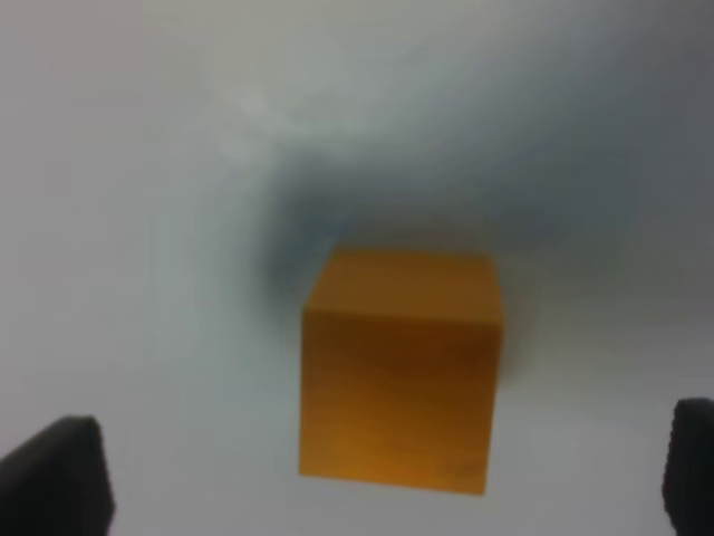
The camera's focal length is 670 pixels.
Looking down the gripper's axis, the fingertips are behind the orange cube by 2.0 centimeters.
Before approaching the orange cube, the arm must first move 0.5 centimeters right and 0.3 centimeters up.
